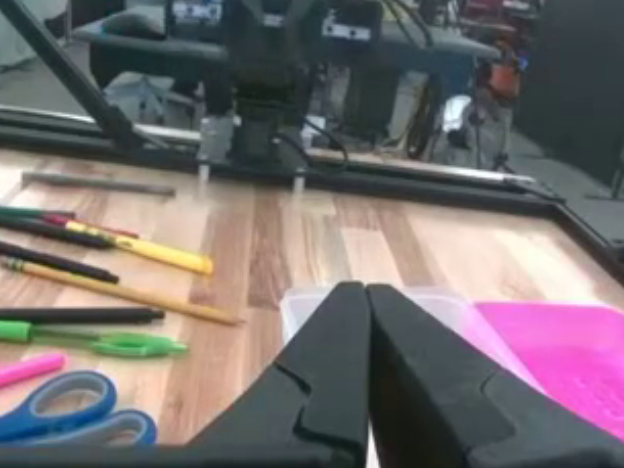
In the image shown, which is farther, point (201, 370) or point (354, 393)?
point (201, 370)

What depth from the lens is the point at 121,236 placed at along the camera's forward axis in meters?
0.55

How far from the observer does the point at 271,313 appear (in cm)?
48.8

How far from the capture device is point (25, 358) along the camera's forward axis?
0.39m

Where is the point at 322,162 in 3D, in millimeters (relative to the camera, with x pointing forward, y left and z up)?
(804, -12, 87)

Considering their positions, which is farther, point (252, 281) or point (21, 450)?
point (252, 281)

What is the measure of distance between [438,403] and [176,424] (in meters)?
0.32

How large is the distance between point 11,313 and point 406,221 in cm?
41.8

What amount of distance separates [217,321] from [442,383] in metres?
0.41

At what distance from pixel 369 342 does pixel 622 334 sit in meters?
0.46

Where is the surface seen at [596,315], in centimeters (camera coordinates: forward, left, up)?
(50.3, -21.2, -6.1)

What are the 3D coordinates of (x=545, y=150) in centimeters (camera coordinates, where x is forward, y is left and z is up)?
(426.6, -149.6, 54.1)

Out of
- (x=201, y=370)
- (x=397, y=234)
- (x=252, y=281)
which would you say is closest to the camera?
(x=201, y=370)

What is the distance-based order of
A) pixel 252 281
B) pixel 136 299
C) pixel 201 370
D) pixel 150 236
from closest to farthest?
pixel 201 370 → pixel 136 299 → pixel 252 281 → pixel 150 236

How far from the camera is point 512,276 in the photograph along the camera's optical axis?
0.62 meters

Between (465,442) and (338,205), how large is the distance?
0.67m

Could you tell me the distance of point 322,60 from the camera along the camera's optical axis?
60.6 cm

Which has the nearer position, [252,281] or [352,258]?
[252,281]

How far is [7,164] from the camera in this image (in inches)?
26.83

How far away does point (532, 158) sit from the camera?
4123 mm

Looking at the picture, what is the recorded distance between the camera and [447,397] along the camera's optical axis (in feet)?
0.23

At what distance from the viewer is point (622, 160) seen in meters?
3.59

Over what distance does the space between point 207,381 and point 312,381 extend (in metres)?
0.34
